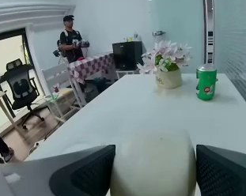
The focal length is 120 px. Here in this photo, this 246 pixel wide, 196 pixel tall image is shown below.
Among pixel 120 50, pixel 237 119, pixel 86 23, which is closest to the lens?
pixel 237 119

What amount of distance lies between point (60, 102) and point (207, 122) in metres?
2.99

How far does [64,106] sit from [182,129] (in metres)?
2.65

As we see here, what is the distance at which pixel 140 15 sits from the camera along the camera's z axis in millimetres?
1927

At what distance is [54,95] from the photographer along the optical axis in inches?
71.40

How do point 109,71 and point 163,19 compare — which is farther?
point 109,71

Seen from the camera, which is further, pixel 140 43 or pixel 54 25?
pixel 54 25

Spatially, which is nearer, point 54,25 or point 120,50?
point 120,50

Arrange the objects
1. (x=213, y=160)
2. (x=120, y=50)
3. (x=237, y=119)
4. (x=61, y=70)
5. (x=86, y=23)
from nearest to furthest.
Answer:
1. (x=213, y=160)
2. (x=237, y=119)
3. (x=61, y=70)
4. (x=120, y=50)
5. (x=86, y=23)

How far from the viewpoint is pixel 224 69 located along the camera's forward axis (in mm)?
608

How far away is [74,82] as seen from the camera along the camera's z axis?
194.1 cm

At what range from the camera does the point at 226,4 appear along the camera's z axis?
39.7 centimetres

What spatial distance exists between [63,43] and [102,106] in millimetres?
2242

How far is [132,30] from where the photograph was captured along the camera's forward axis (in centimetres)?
215.6

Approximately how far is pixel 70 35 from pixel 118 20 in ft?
3.25

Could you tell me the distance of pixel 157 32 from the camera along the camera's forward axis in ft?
6.09

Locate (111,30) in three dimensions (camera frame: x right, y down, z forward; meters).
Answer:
(-0.296, -1.433, 2.377)

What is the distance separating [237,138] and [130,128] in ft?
0.91

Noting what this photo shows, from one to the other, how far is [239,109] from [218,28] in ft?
2.63

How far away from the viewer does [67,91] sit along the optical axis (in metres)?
1.86

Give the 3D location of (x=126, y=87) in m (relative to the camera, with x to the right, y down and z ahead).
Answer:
(0.015, -0.053, 0.602)

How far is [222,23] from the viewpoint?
526mm

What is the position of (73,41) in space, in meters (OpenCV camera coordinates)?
(-0.983, -1.030, 2.133)
